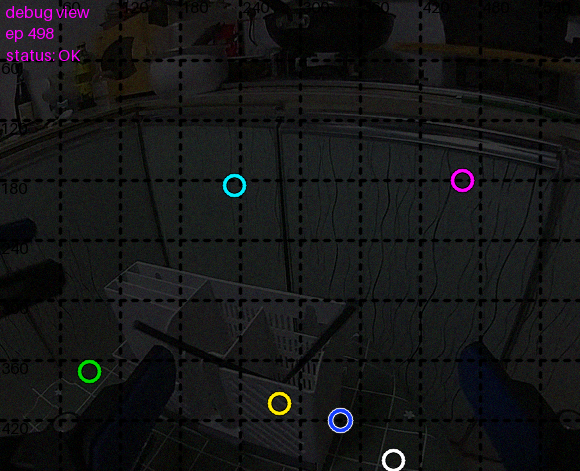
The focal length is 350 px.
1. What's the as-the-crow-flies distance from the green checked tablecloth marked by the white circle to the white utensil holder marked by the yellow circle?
~7 inches
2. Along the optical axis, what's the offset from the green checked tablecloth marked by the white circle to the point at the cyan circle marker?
~15 inches
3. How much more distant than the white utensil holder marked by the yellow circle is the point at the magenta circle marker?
~7 inches
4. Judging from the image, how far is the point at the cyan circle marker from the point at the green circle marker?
~18 inches
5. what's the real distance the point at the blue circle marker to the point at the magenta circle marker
~14 inches
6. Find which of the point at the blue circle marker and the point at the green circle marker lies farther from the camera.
the point at the green circle marker
